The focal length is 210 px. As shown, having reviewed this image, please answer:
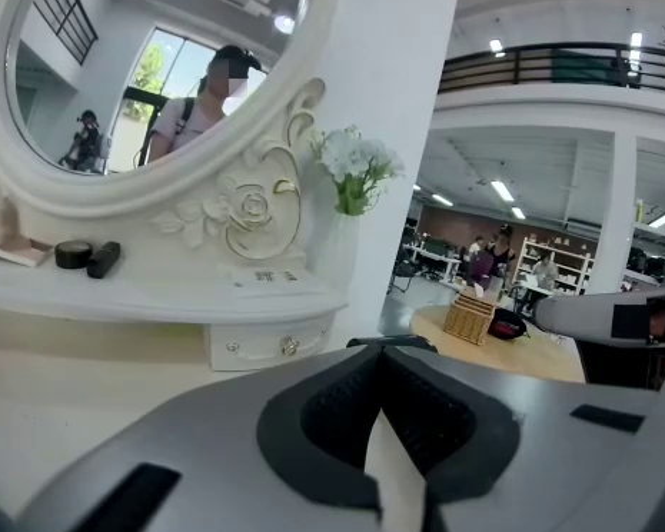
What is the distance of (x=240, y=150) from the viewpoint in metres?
0.271

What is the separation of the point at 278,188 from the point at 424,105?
0.500 metres

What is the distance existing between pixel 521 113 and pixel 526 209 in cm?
320.3

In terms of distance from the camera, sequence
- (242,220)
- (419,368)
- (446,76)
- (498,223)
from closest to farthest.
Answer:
(419,368) < (242,220) < (446,76) < (498,223)

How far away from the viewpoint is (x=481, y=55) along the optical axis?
176.0cm

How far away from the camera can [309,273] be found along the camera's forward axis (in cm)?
38.7

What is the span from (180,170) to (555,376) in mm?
853

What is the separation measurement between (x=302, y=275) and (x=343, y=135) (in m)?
0.232

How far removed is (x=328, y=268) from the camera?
39.0cm

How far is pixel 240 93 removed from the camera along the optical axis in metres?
0.243

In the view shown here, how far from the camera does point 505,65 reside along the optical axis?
60.85 inches

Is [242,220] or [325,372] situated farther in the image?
[242,220]

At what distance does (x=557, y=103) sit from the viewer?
112.9cm

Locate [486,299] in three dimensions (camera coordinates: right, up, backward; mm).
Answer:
(517, -129, -619)

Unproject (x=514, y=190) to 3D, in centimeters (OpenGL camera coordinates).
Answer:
(371.2, 151.3, -330.3)

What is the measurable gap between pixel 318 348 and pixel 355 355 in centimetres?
23.1

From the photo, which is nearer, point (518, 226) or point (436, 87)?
point (436, 87)

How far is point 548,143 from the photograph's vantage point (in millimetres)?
1675

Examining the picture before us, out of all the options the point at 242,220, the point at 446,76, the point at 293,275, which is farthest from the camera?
the point at 446,76

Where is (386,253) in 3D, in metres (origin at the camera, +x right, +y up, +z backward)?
(0.148, 0.032, -0.578)

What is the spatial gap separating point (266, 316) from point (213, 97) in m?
0.289

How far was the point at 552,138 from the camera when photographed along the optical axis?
142.1 cm

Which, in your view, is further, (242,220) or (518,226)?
(518,226)
